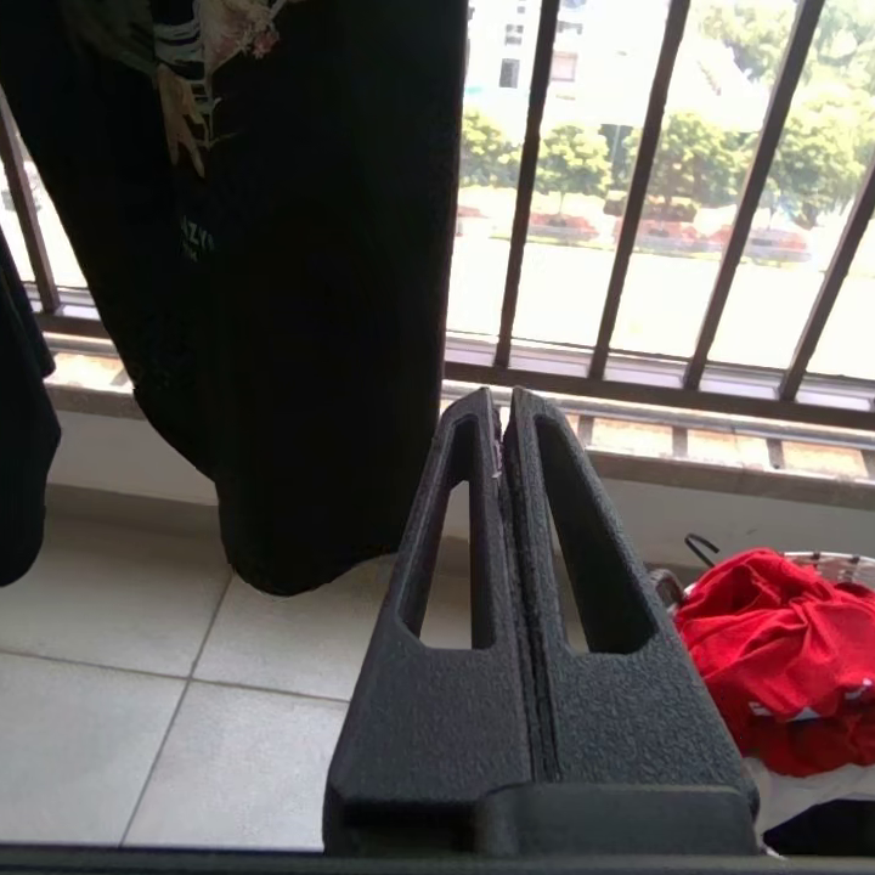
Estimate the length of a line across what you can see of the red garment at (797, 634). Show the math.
Physical size ≈ 19.5 cm
Edge pixels: (754, 550), (865, 764)
Size in pixels = √((865 - 754)² + (764 - 550)²) = 241 px
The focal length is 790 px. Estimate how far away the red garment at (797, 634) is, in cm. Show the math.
Depth = focal length × physical size / size in pixels = 790 × 19.5 / 241 = 63.9 cm
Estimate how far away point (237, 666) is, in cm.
109.3
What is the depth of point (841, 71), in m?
0.830
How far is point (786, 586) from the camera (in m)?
0.702
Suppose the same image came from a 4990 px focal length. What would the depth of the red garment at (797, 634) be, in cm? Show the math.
Depth = focal length × physical size / size in pixels = 4990 × 19.5 / 241 = 403.8 cm
